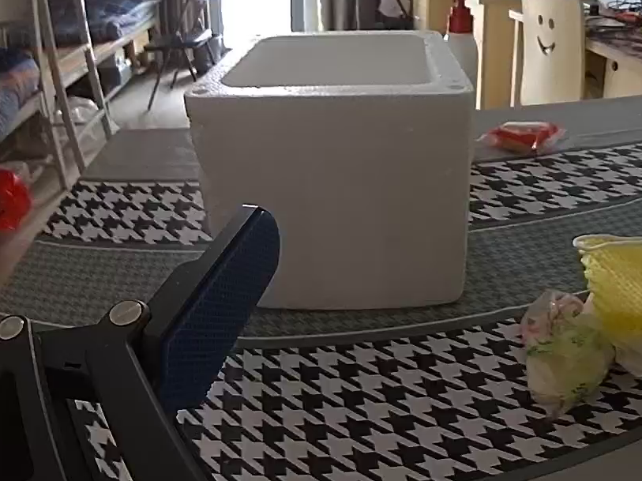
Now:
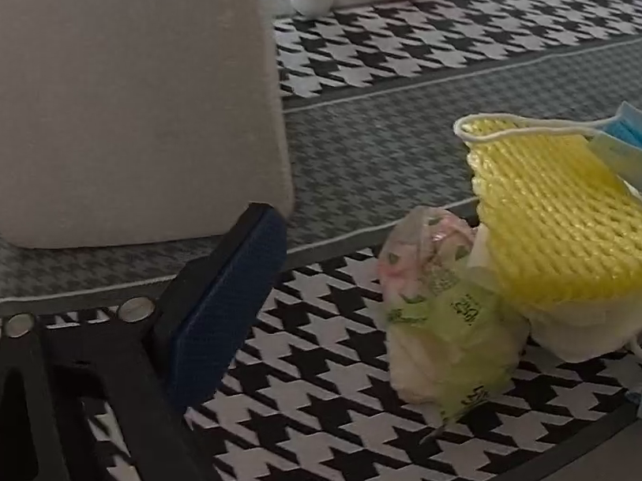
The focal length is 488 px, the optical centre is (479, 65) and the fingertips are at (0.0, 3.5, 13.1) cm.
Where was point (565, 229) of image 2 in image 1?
[638, 294]
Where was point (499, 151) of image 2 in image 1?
[601, 255]
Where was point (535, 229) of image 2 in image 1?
[621, 293]
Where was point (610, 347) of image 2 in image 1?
out of view
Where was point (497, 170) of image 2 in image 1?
[600, 265]
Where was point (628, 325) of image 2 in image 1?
out of view
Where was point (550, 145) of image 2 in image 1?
[632, 252]
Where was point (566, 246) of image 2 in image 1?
[638, 301]
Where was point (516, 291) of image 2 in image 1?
[608, 323]
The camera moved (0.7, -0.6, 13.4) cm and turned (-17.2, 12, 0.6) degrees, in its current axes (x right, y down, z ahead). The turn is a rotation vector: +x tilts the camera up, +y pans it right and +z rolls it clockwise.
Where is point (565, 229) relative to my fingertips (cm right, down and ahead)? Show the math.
Match in image 1: (638, 294)
Lens distortion: too large to triangulate
Depth ≈ 15.6 cm
Right of the camera ≈ 2.9 cm
Down from the camera ≈ 5.5 cm
From the fingertips = (right, down, depth) - fingertips = (2.9, 5.5, 15.6) - (0.0, 3.5, 13.1) = (2.9, 2.0, 2.5) cm
If I closed now, would that point be between the fingertips? no
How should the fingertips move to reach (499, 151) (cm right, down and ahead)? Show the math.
Match in image 1: (601, 255)
Lens distortion: too large to triangulate
Depth ≈ 19.5 cm
Right of the camera = (x - centre x) · depth / focal length = (499 - 479) · 19.5 / 488 = 0.8 cm
Down from the camera = (y - centre y) · depth / focal length = (151 - 65) · 19.5 / 488 = 3.4 cm
From the fingertips = (right, down, depth) - fingertips = (0.8, 3.4, 19.5) - (0.0, 3.5, 13.1) = (0.8, -0.1, 6.4) cm
If I closed now, would that point be between the fingertips? no
